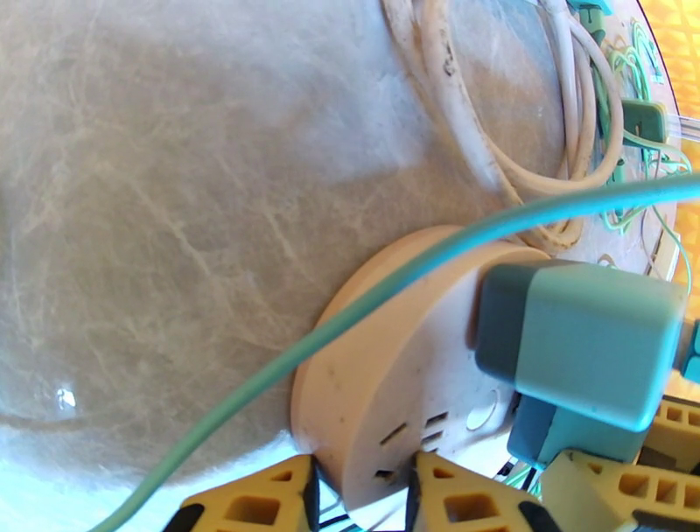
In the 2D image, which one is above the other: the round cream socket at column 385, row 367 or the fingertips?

the round cream socket at column 385, row 367

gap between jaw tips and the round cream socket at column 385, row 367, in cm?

3.5 cm

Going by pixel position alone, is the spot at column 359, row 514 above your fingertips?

no

